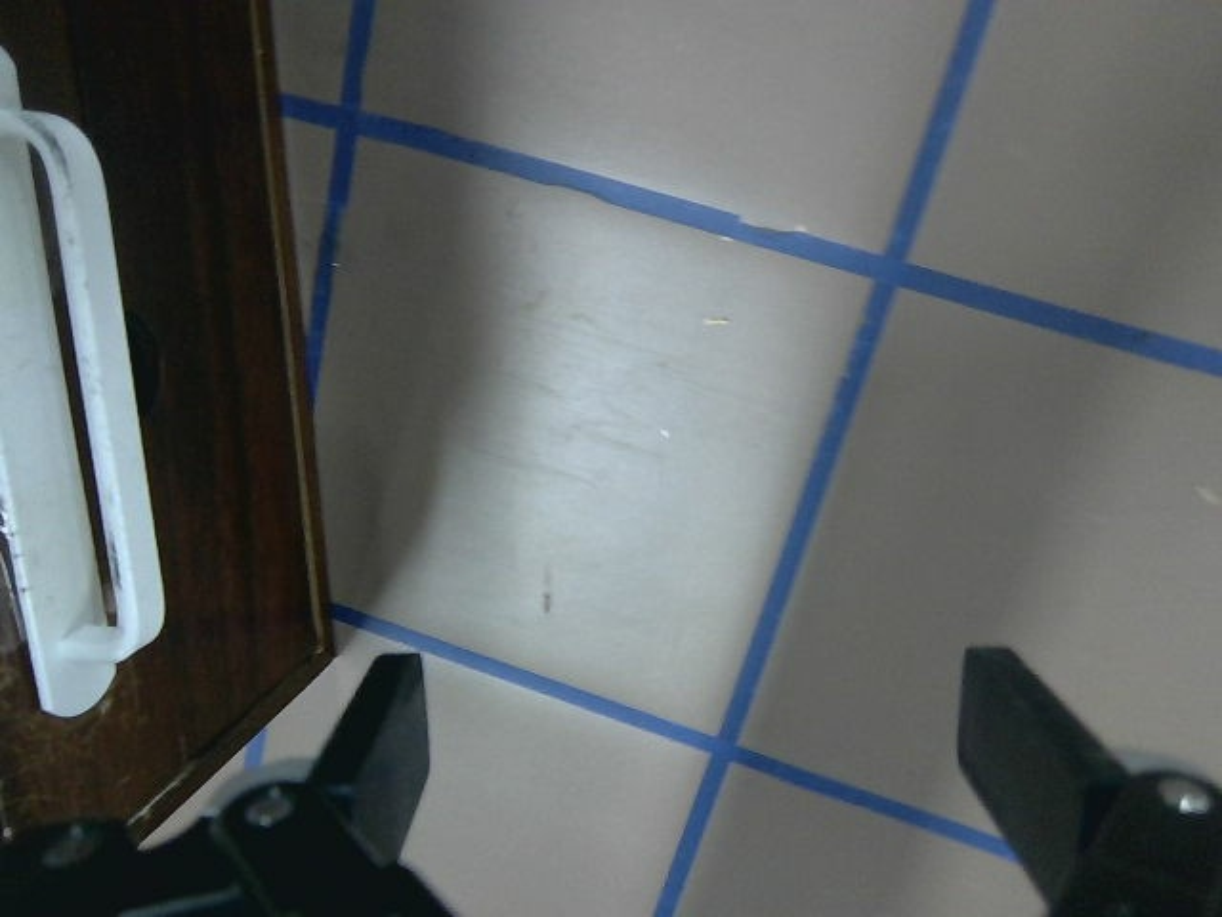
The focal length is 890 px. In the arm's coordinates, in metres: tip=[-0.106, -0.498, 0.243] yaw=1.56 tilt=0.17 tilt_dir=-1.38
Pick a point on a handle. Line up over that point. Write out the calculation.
Handle: pixel (79, 648)
Going straight down, the gripper lands at: (753, 416)
Offset right in the image: about -0.199 m
Offset up in the image: about -0.044 m
Image right, in the arm's axes = (cos(yaw), sin(yaw)) = (cos(1.56), sin(1.56)) = (0.011, 1.000)
Image up, in the arm's axes = (-sin(yaw), cos(yaw)) = (-1.000, 0.011)
Move = offset right * image right + offset up * image up = -0.199 * (0.011, 1.000) + (-0.044) * (-1.000, 0.011) = (0.042, -0.199) m
New position = tip + move = (-0.106, -0.498) + (0.042, -0.199) = (-0.064, -0.697) m
Distance to move = sqrt(0.042^2 + (-0.199)^2) = 0.203 m
Already lined up (within 0.02 m)? 0.203 >= 0.02, so no
